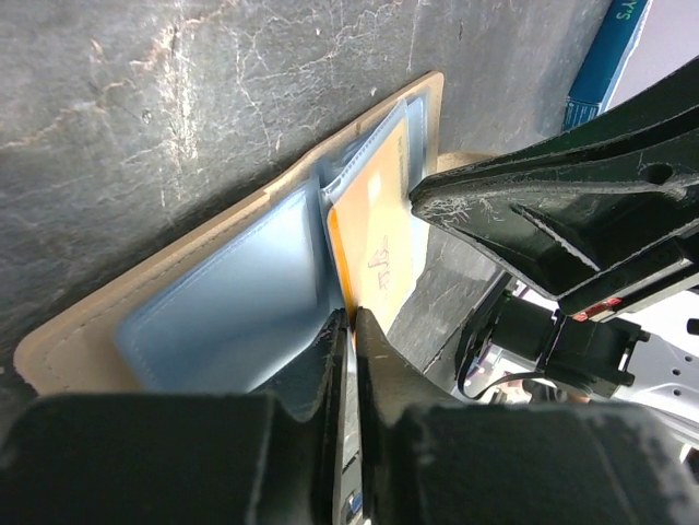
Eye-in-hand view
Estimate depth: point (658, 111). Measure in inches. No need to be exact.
6in.
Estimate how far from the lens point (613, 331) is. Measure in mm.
422mm.
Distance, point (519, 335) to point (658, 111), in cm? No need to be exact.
35cm.
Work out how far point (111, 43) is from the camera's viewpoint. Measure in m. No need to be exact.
0.07m.
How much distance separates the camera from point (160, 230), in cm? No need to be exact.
9cm.
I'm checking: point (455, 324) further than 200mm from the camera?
Yes.
